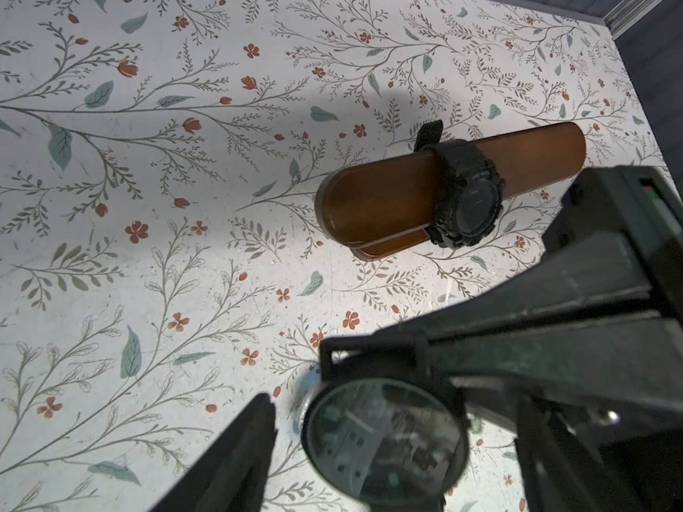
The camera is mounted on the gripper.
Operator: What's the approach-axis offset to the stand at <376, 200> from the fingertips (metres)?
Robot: around 0.119 metres
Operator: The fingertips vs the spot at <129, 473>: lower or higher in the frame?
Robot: higher
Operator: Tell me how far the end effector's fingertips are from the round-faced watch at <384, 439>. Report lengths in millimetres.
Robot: around 13 millimetres
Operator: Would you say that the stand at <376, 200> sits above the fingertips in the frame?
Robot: yes
